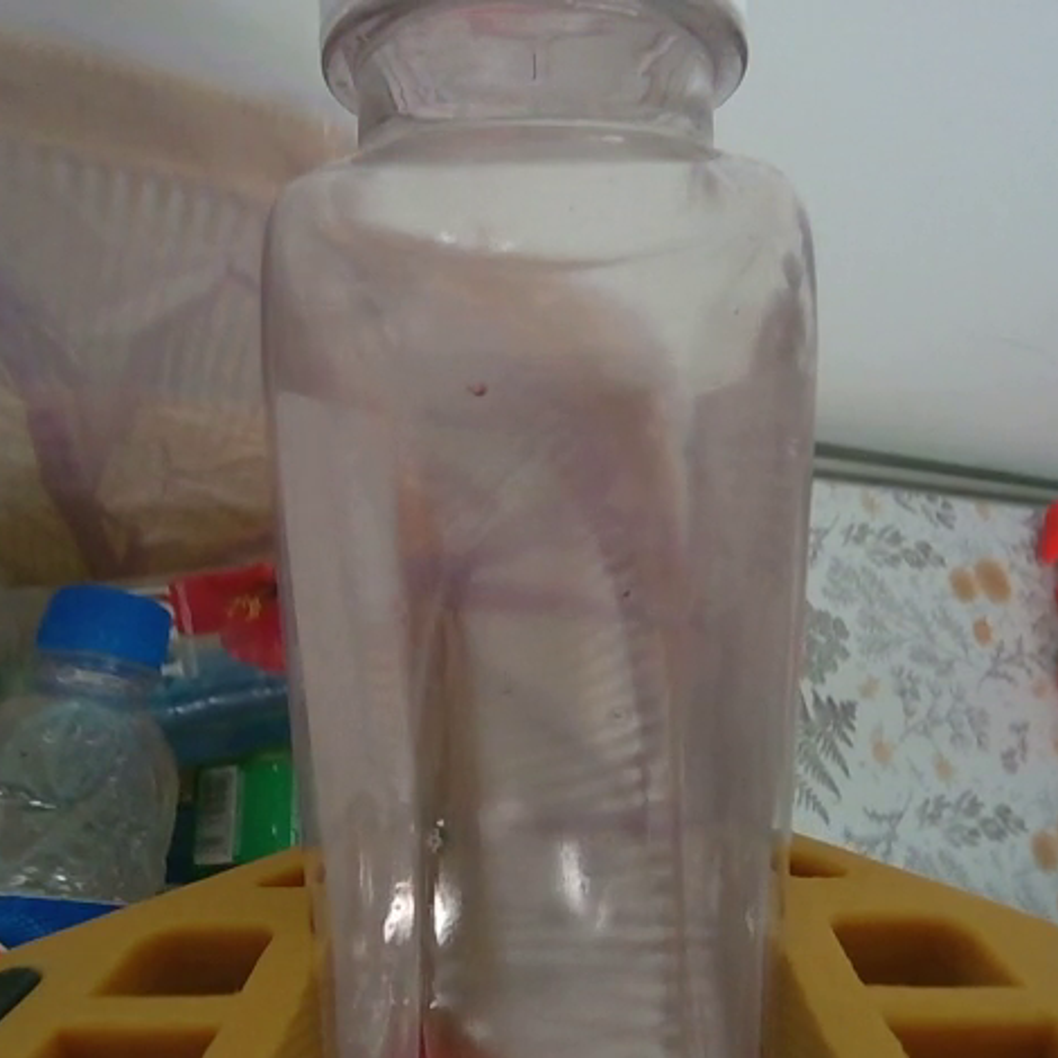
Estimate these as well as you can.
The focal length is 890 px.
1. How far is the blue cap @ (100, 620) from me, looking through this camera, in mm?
223 mm from the camera.
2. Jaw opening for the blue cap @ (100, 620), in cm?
My estimate is 1.7 cm.
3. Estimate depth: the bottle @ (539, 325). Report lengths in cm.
Maybe 6.1 cm.
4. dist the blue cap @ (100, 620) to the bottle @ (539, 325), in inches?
Approximately 7.8 in.
